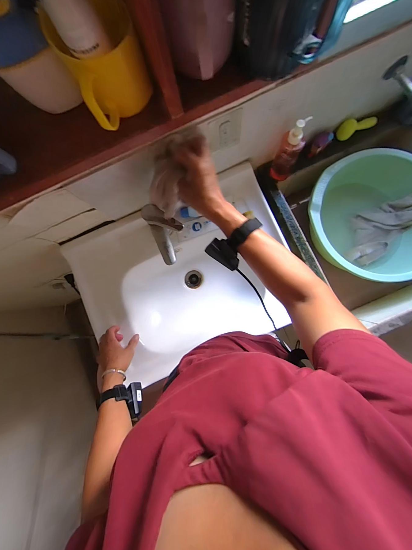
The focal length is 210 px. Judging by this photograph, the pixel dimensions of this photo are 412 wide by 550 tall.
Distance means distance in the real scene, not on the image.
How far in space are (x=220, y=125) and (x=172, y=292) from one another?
47.4 centimetres

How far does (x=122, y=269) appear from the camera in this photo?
640mm

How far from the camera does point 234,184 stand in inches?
23.50

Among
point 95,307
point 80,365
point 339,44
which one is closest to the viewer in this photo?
point 339,44

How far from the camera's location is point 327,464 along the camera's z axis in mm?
130

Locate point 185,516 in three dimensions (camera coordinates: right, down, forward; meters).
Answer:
(-0.015, 0.178, 0.163)

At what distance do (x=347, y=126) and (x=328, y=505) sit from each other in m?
0.802

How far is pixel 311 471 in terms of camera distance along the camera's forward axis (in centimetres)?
13.0

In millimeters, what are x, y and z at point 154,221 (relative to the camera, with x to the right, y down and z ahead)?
(-124, -129, 502)

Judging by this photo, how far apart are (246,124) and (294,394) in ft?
1.644

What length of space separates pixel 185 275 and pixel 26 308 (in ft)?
2.179

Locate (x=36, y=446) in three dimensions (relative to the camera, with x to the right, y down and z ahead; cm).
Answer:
(-61.5, 61.6, 80.1)

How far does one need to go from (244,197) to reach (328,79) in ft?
0.964

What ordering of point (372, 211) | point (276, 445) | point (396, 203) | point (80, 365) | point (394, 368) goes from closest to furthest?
point (276, 445), point (394, 368), point (396, 203), point (372, 211), point (80, 365)

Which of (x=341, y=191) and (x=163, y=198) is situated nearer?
(x=163, y=198)

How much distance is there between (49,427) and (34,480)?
0.145m

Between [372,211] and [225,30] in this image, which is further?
[372,211]

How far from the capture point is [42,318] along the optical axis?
35.93 inches

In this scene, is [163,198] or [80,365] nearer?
[163,198]

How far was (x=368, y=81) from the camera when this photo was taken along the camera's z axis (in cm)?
46.9

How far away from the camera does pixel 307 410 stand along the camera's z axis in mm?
157

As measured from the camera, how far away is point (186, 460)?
0.603 ft

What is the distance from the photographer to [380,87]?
19.29 inches
